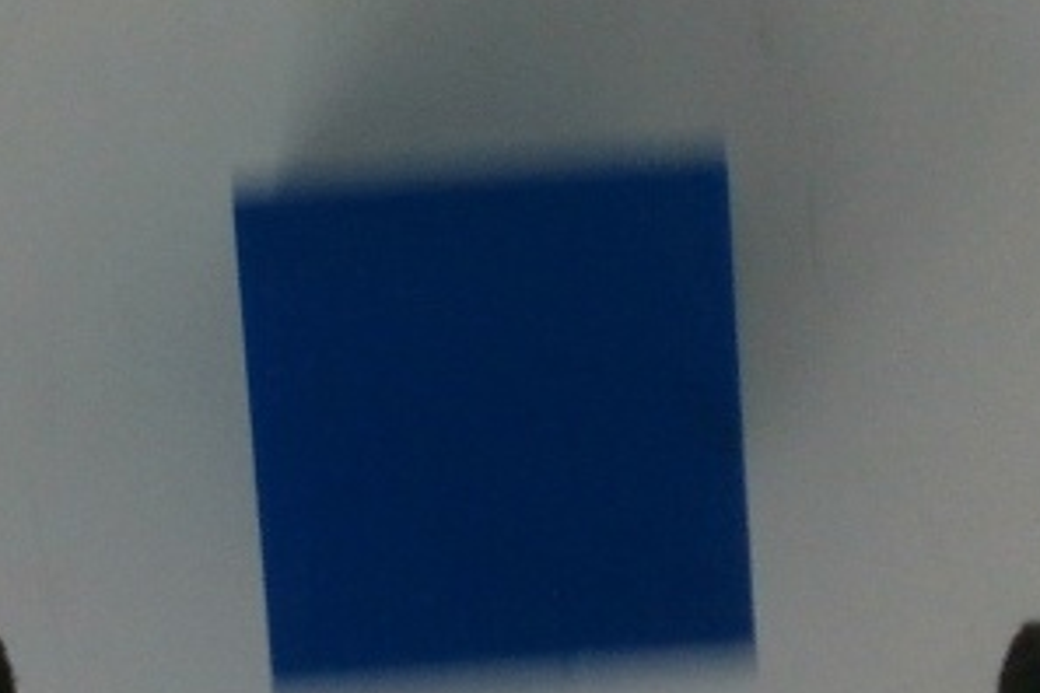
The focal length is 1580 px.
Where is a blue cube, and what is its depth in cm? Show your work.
Position in the image: (488, 313)
Edge pixels: (253, 437), (738, 404)
Size in pixels = √((738 - 253)² + (437 - 404)²) = 486 px
True size ≈ 4.7 cm
Distance = focal length · true size / size in pixels = 1580 · 4.7 / 486 = 15.3 cm
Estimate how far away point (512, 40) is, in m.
0.205
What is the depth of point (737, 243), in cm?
20.7
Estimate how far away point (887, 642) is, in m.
0.210
